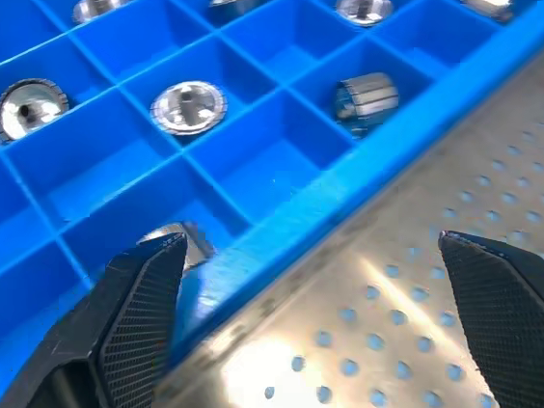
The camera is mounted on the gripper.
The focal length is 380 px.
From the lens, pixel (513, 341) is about 7 centimetres away.
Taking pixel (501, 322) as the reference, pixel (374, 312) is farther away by 10 centimetres.
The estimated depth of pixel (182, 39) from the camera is 23 centimetres.
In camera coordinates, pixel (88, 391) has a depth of 6 centimetres.
